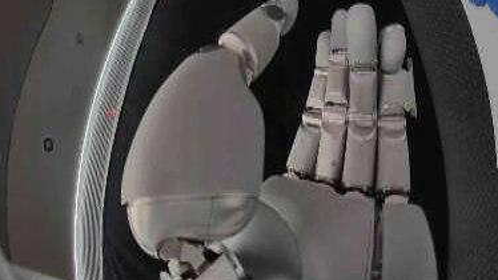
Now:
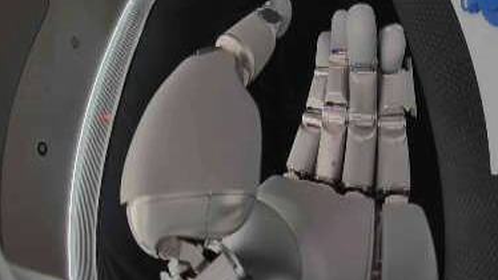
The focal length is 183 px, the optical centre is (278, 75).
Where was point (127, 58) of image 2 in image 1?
[131, 53]
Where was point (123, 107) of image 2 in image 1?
[128, 102]
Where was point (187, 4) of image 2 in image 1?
out of view
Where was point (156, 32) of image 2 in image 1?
[160, 27]
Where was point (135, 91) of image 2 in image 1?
[140, 86]
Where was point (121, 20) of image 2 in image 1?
[126, 16]
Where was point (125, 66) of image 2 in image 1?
[130, 61]
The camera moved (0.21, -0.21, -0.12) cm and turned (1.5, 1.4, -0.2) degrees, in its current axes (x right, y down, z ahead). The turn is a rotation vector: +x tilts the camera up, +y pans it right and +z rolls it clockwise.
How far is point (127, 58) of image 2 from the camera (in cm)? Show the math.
Match in image 1: (131, 53)
Lens distortion: too large to triangulate
Estimated depth: about 119.8 cm
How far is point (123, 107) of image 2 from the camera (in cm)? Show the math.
Match in image 1: (128, 102)
Lens distortion: too large to triangulate
Estimated depth: about 107.3 cm
